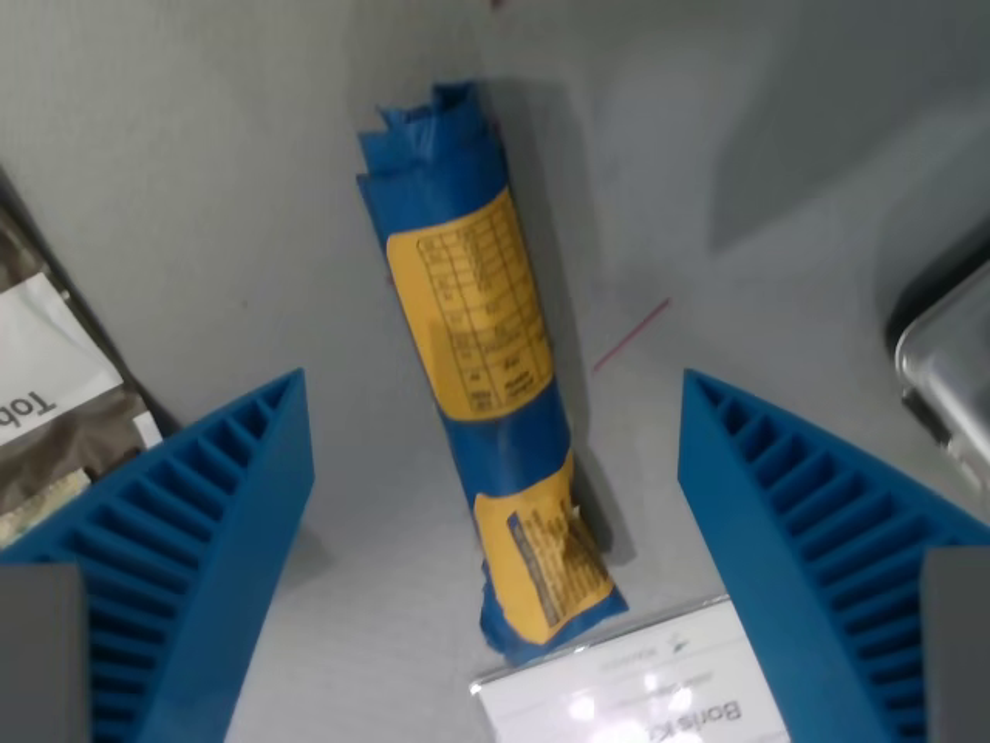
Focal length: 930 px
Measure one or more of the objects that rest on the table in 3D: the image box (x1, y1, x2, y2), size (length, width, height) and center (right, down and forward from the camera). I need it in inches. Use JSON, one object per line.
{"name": "blue rolled package", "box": [357, 84, 626, 664], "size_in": [5.8, 1.4, 1.3], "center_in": [0.0, 0.2, 9.5]}

